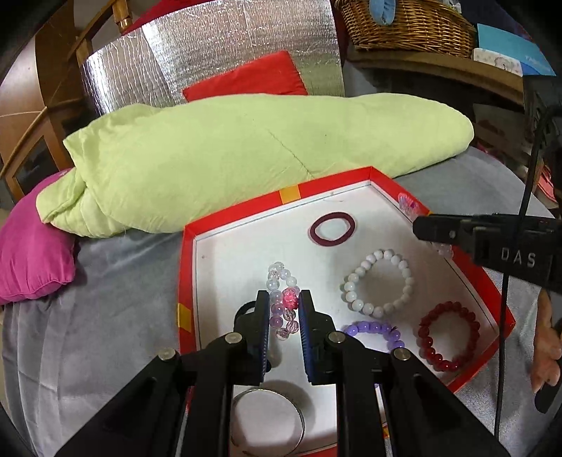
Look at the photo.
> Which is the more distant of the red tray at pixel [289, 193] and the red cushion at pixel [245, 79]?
The red cushion.
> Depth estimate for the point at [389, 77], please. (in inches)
Approximately 26.9 in.
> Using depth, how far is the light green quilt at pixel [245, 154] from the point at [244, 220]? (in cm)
Approximately 8.3 cm.
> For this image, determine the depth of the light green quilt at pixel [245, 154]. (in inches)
Approximately 9.6 in.
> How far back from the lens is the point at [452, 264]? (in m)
Approximately 0.165 m.
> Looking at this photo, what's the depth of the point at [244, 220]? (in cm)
Approximately 27.2 cm.
